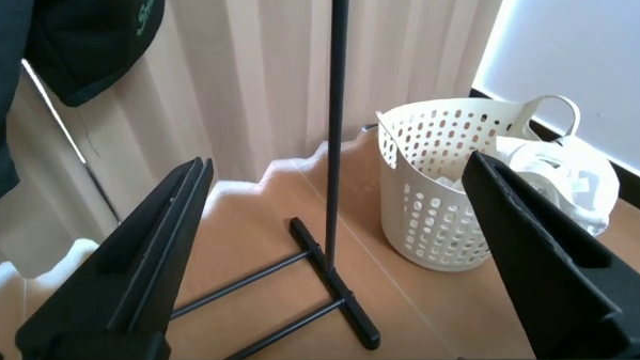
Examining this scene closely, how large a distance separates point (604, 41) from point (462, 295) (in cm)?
86.4

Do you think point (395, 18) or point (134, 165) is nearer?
point (134, 165)

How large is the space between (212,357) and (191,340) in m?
0.066

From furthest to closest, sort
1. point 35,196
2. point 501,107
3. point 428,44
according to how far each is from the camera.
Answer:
1. point 428,44
2. point 501,107
3. point 35,196

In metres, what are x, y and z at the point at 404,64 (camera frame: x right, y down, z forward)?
(0.289, -0.399, 1.217)

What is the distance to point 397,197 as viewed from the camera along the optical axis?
0.818 m

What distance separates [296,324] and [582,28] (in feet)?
3.927

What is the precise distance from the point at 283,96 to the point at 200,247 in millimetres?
496

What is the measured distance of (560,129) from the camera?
1232mm

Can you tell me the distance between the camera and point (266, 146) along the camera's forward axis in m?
1.115

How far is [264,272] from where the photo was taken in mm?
892

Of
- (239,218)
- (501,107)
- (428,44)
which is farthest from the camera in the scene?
(428,44)

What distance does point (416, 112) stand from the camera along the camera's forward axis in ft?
3.149

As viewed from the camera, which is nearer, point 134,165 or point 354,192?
point 134,165

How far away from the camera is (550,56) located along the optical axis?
117.8 cm

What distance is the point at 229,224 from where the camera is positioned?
103.1 centimetres

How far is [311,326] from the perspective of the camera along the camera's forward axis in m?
0.813

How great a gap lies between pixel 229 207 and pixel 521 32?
45.87 inches

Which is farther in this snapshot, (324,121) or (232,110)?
(324,121)

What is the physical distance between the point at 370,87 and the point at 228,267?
0.739m

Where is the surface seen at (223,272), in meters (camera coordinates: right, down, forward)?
(-0.254, 0.245, 0.911)

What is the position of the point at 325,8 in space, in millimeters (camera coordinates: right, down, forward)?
(13, -450, 914)

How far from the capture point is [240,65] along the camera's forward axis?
86.1 centimetres
